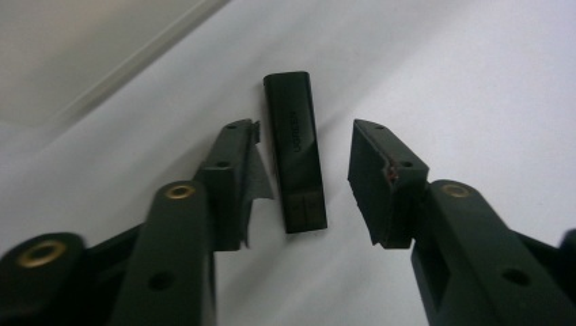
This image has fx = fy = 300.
**Where in the image do you see a small black USB stick, and how far from the camera (in centimetres)? Answer NOT_FOUND if you can't see it.**
(295,148), 11 centimetres

**How far off is the surface at (102,30) from whoever took this picture? (in centimetres) No need to be exact.**
12

**Can you tell how far the surface at (135,234) is from the camera? (in centimetres) No need to be exact.**
7

